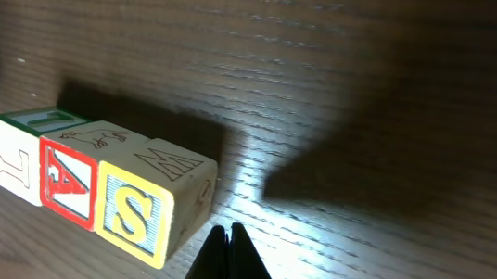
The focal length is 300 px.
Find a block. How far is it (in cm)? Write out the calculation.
Location: (19, 126)
Edge pixels: (2, 187), (47, 108)
Apparent span = √((47 − 2)² + (187 − 108)²) = 91 px
True span ≈ 3.7 cm
Depth = focal length × true span ÷ apparent span = 300 × 3.7 ÷ 91 = 12.2 cm
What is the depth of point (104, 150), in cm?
10.2
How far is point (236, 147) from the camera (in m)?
0.109
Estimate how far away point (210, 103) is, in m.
0.109
